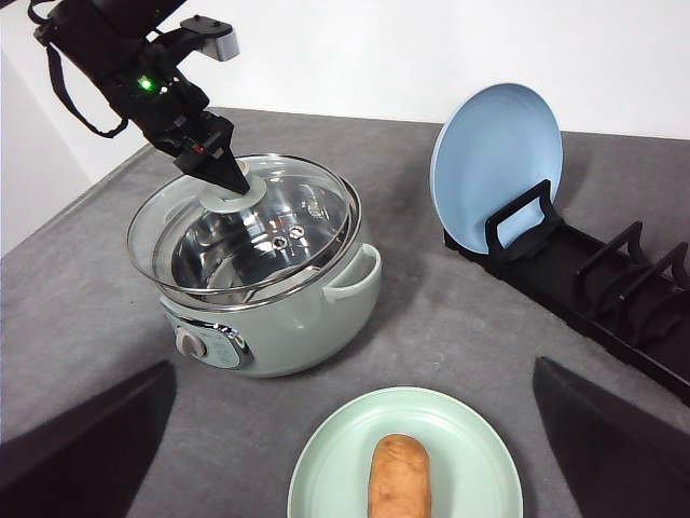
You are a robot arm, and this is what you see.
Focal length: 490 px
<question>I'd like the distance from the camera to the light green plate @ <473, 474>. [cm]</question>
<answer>~43.9 centimetres</answer>
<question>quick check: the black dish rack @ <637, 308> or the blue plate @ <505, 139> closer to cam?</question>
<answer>the black dish rack</answer>
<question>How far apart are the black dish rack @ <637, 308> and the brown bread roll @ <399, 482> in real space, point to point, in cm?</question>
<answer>~31.6 centimetres</answer>
